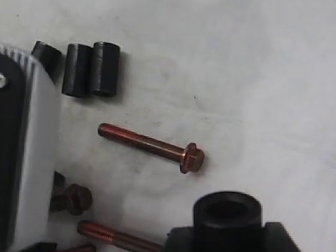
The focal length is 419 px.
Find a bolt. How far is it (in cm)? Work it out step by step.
Position in the image: (152, 147)
Endpoints: (109, 140), (203, 161)
Span in pixels = √((203 − 109)² + (161 − 140)²) = 96 px
True span ≈ 6.6 cm
Distance from the camera = focal length × true span ÷ span in pixels = 419 × 6.6 ÷ 96 = 28.8 cm
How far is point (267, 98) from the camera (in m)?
0.27
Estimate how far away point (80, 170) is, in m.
0.29
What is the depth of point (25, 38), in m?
0.31
